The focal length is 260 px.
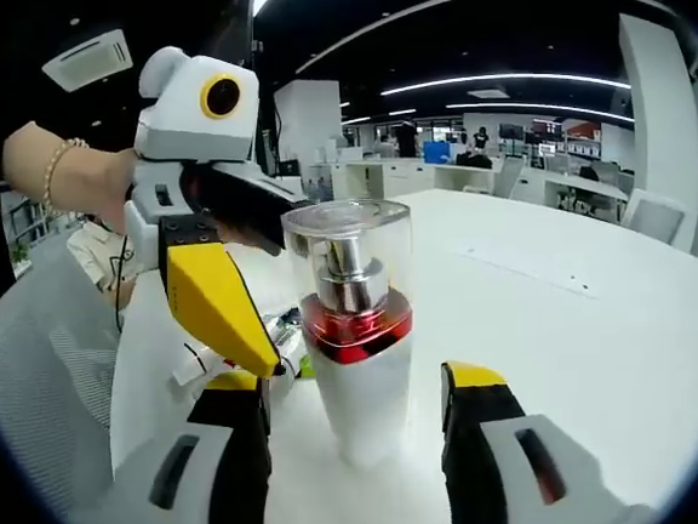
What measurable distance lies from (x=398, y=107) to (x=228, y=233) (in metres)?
6.221

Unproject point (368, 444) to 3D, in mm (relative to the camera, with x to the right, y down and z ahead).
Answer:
(10, 100, 114)

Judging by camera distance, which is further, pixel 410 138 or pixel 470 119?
pixel 470 119

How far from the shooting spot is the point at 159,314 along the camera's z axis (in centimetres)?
33.2

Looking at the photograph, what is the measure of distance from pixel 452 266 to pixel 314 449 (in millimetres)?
339

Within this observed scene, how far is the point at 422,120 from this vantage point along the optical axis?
17.022 feet

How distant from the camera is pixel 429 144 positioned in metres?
2.594

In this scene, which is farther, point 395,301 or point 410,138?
point 410,138

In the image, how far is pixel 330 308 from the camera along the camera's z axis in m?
0.086

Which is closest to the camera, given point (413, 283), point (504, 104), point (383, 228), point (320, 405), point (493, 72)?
point (383, 228)

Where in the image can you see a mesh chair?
[30, 364]

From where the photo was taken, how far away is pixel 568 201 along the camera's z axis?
2378mm

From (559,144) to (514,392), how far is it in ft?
17.746

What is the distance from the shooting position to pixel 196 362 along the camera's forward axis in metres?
0.208

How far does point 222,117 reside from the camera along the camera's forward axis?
0.393ft

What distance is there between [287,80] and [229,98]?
5.487 m

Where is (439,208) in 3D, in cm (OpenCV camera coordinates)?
(28.2, -16.8, 75.5)

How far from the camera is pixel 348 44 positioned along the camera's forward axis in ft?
9.830
